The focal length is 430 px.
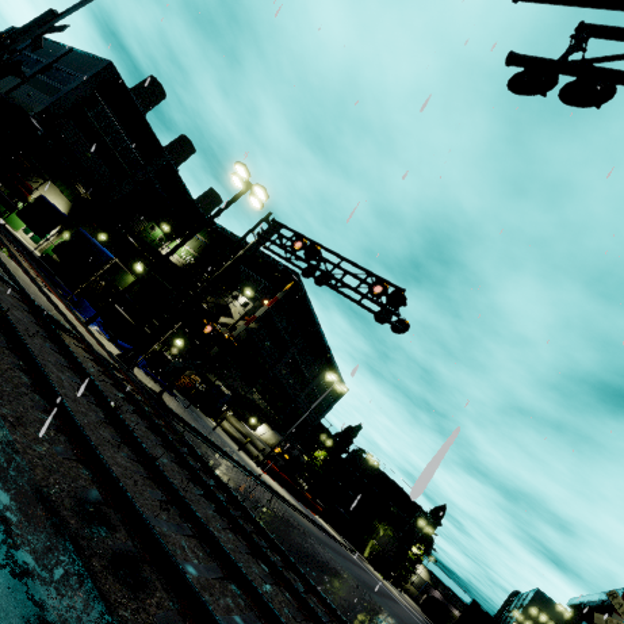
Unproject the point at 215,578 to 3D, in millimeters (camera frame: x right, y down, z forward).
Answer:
(-1343, 3742, 5680)

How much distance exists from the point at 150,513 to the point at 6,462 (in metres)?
2.31

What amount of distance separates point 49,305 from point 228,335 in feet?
21.5

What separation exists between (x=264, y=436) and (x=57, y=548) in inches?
1741

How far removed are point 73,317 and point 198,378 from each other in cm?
1894

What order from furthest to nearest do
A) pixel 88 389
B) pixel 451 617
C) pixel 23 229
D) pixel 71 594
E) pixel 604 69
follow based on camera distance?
pixel 451 617, pixel 23 229, pixel 88 389, pixel 604 69, pixel 71 594

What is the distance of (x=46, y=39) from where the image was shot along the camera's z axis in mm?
46393

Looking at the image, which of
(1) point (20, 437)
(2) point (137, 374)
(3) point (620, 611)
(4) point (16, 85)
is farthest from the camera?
(4) point (16, 85)

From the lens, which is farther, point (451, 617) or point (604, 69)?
point (451, 617)

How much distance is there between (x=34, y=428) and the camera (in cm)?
528

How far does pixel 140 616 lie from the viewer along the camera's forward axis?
358 centimetres

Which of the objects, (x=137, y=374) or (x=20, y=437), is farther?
(x=137, y=374)

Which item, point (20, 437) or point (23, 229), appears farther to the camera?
point (23, 229)

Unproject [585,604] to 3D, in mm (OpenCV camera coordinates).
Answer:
(18480, 19888, 27056)

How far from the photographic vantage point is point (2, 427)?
15.7ft

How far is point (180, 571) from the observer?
431 centimetres

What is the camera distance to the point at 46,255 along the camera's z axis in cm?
3540

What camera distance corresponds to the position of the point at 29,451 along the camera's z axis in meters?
4.73

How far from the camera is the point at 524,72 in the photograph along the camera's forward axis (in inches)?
275

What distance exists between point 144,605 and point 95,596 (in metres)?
0.52

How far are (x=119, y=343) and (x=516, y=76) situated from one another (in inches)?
786

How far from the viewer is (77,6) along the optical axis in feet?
33.7

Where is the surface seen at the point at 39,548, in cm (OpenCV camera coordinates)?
(-224, 197, 341)
